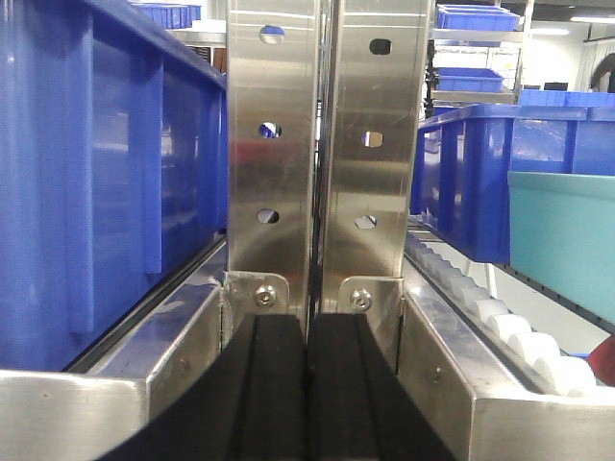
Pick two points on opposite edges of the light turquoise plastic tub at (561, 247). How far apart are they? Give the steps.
Physical size ≈ 10.7 cm
Endpoints: (561, 174), (561, 294)
Size in pixels = 294 - 174 = 120 px
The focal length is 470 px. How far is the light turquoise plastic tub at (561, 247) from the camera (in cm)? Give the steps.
Distance from the camera = focal length × physical size / size in pixels = 470 × 10.7 / 120 = 41.9 cm
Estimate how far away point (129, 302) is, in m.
0.297
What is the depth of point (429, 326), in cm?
24.2
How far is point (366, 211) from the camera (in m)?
0.264
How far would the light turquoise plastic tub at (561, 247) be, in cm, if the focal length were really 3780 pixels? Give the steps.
Distance from the camera = focal length × physical size / size in pixels = 3780 × 10.7 / 120 = 337.1 cm
